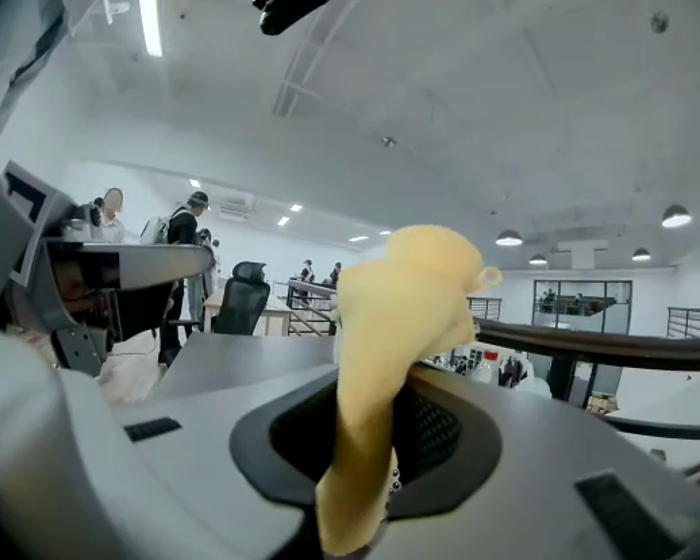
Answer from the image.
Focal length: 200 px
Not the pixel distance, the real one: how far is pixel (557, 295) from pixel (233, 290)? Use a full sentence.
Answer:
The vector from pixel (557, 295) to pixel (233, 290) has a length of 23.4 feet.
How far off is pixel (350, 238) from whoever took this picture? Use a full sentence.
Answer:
The distance from the camera to pixel (350, 238) is 18.5 feet.
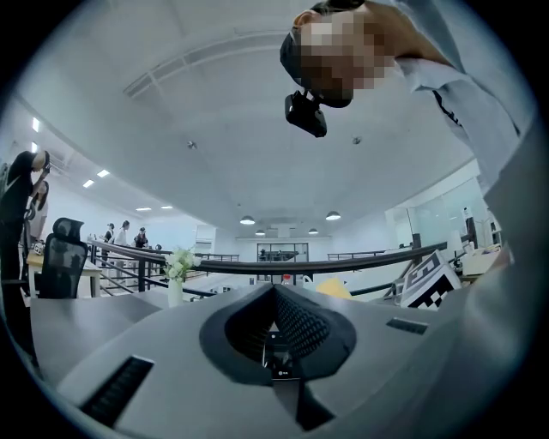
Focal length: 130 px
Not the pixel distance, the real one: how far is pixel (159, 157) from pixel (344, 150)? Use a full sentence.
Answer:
The vector from pixel (159, 157) to pixel (344, 150) has a length of 13.6 feet.
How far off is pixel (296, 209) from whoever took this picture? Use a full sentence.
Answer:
The distance from the camera to pixel (296, 209) is 18.4 feet.
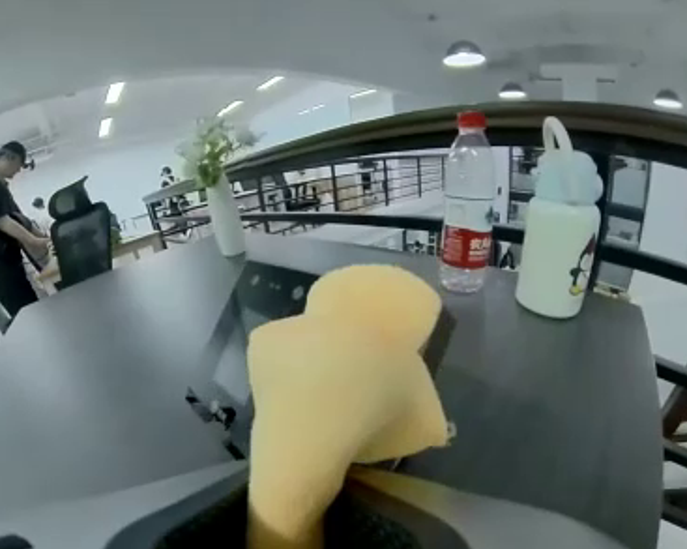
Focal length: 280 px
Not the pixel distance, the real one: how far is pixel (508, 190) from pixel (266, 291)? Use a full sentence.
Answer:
The vector from pixel (508, 190) to pixel (266, 291) has a length of 27.2 feet.
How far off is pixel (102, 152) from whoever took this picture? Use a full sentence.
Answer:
The distance from the camera to pixel (102, 152) is 13.7 feet.
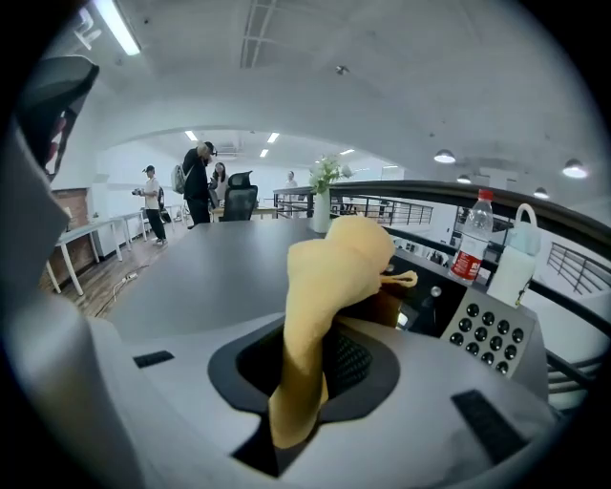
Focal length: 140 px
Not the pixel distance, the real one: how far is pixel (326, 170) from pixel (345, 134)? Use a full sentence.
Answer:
The vector from pixel (326, 170) to pixel (345, 134) has a length of 10.0 feet.
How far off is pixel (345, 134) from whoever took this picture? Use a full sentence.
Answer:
The distance from the camera to pixel (345, 134) is 8.6 feet.
